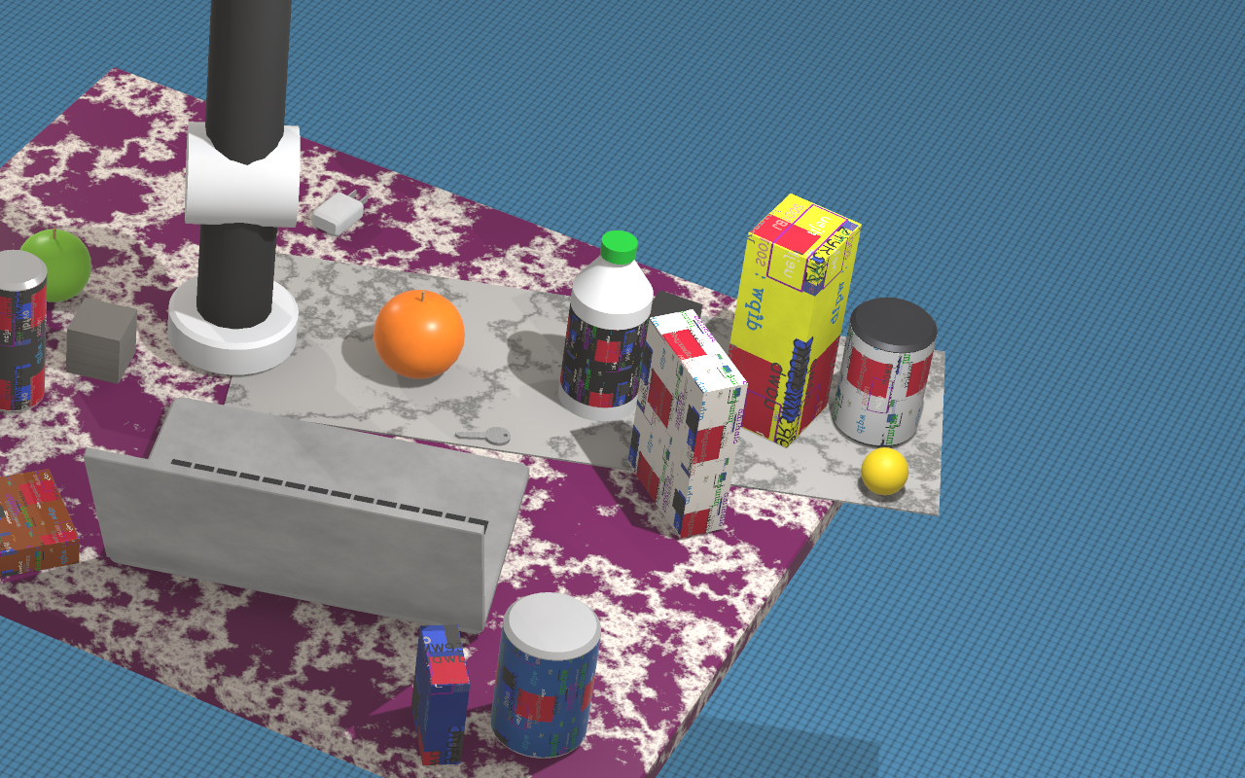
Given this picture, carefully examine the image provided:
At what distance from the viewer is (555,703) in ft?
9.037

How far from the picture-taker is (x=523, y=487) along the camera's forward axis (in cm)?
302.3

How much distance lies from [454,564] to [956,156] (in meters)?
2.294

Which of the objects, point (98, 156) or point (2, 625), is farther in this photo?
point (2, 625)

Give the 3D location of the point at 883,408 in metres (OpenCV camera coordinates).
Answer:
(0.220, 0.017, 3.101)

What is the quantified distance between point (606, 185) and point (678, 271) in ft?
0.648

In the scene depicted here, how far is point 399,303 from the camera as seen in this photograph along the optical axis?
3101mm

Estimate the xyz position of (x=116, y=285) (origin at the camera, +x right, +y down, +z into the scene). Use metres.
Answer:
(-0.438, -0.090, 3.189)

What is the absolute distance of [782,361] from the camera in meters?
3.069

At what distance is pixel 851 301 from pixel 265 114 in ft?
5.873

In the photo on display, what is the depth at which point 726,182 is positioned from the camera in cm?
484.5

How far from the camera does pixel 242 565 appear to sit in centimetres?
286.5

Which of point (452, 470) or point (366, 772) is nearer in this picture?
point (452, 470)

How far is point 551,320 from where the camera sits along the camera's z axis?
321.7 centimetres

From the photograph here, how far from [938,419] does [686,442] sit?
11.98 inches

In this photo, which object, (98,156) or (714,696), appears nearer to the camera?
(98,156)

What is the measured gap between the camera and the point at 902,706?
13.435 ft
